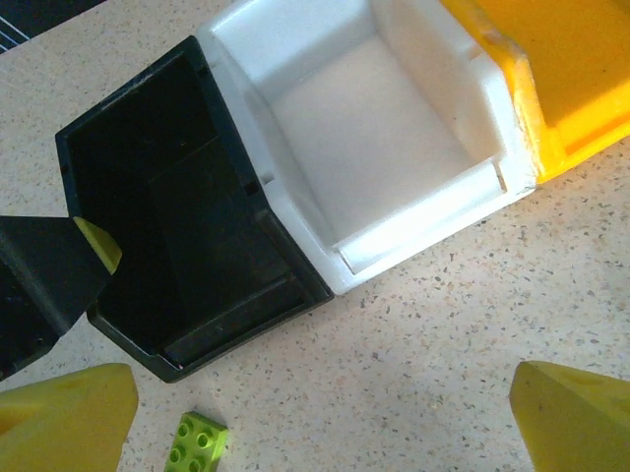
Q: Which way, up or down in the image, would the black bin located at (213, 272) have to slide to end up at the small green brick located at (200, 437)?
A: Down
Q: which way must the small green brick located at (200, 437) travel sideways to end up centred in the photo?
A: Right
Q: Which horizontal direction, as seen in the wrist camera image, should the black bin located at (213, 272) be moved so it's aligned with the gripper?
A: Right
